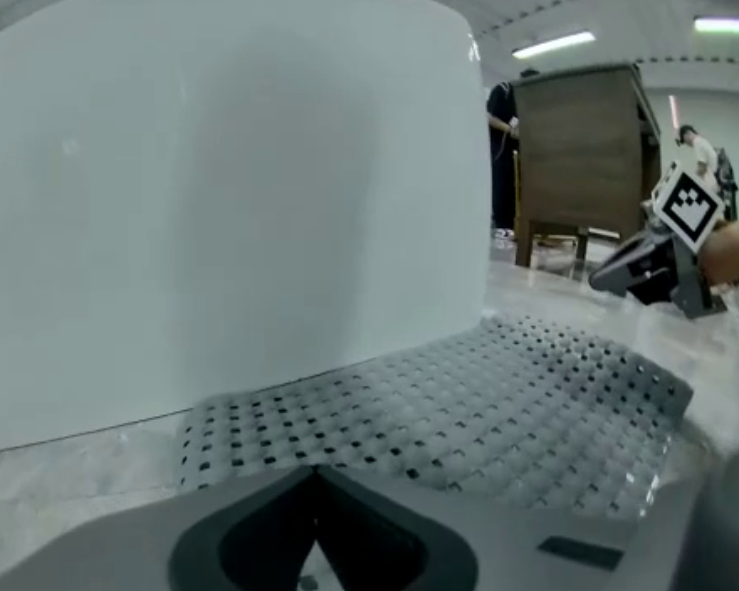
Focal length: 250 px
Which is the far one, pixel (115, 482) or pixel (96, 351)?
pixel (96, 351)
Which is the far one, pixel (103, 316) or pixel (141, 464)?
pixel (103, 316)
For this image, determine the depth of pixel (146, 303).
21.6 centimeters
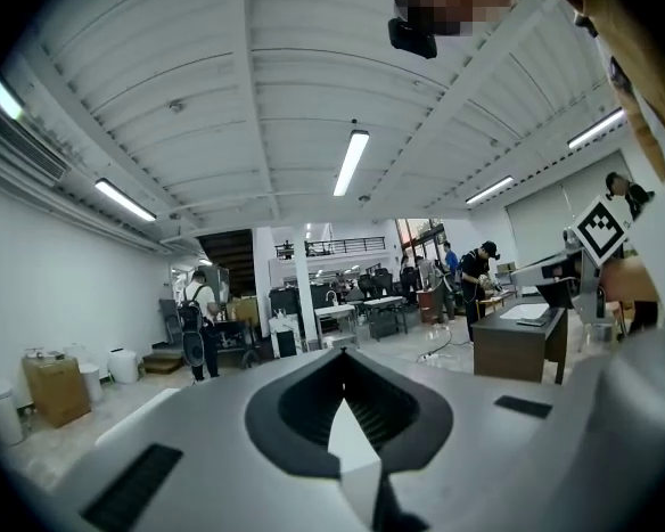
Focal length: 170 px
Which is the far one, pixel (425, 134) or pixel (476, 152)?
pixel (476, 152)
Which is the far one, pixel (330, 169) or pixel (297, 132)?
pixel (330, 169)
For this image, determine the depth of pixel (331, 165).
231.2 centimeters
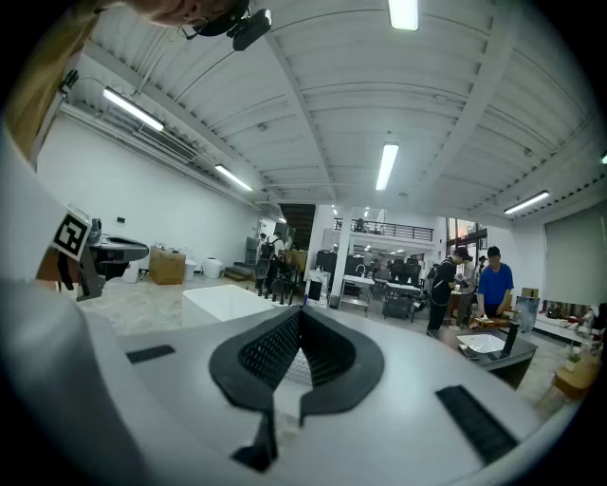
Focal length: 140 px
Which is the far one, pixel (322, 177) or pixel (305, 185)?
pixel (305, 185)
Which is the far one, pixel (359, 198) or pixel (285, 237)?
pixel (285, 237)
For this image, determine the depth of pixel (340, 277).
327.6 centimeters
